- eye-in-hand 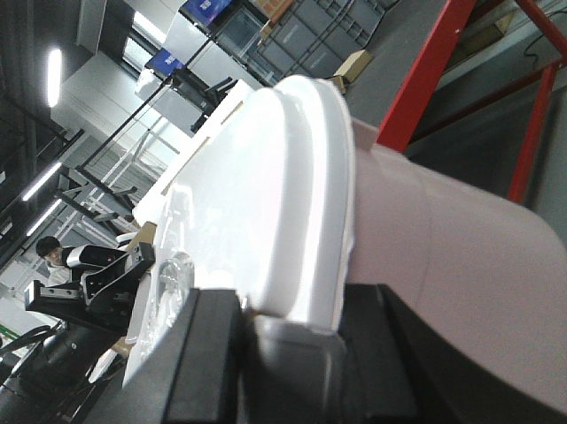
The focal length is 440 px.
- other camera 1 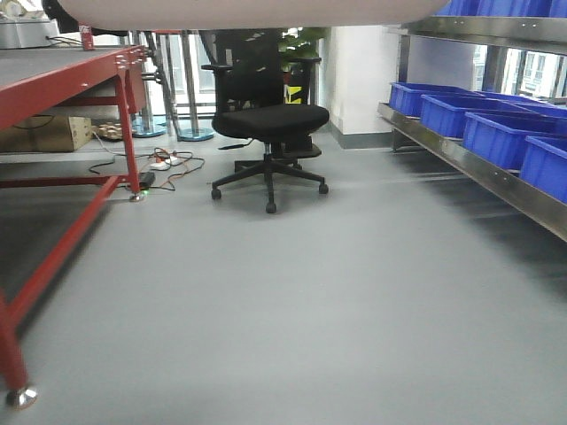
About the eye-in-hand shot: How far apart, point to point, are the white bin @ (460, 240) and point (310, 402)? 8.9 cm
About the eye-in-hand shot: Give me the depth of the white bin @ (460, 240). 15.4 cm
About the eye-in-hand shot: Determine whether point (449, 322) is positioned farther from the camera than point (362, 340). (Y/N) Y
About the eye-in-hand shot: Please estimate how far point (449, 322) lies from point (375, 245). 4.1 cm
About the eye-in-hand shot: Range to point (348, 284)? 10.8 cm
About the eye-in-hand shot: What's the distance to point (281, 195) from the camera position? 11.6 cm
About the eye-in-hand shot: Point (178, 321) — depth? 9.4 cm
